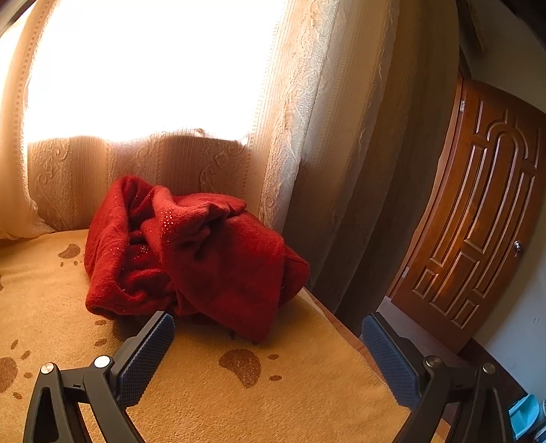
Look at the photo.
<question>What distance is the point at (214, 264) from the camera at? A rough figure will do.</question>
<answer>About 20 cm.</answer>
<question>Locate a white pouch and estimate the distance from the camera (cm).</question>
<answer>Not in the image.</answer>
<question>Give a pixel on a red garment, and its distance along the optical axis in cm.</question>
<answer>(189, 251), 17 cm</answer>
